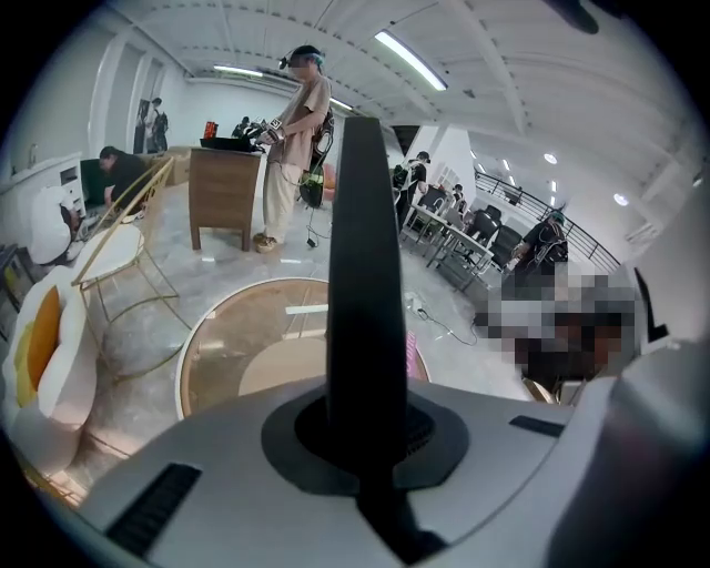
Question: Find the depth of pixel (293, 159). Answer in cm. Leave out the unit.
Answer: 92.0

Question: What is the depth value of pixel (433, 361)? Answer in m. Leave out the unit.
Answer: 1.089

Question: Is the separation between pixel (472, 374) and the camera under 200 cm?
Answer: Yes

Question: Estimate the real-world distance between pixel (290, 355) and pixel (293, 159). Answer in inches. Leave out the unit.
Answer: 46.1

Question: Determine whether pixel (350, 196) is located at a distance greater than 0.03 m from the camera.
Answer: Yes

